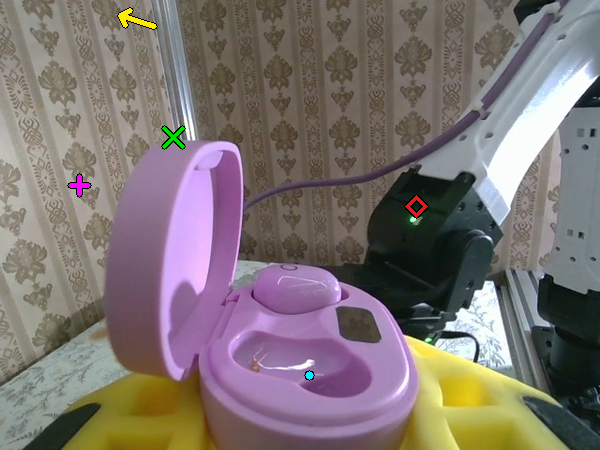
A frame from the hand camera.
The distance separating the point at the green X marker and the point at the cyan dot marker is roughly 36.1 inches.
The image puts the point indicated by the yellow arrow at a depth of 28.9 inches.
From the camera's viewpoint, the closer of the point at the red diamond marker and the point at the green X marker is the point at the red diamond marker.
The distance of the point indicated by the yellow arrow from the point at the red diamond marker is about 30.5 inches.
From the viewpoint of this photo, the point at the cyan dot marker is 2.5 inches away.
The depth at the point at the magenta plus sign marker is 26.2 inches.
